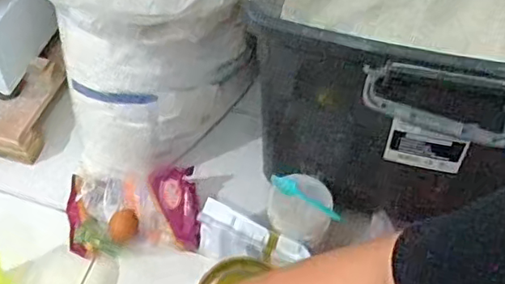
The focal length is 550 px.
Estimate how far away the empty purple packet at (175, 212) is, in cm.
87.4
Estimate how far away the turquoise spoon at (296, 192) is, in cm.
76.3
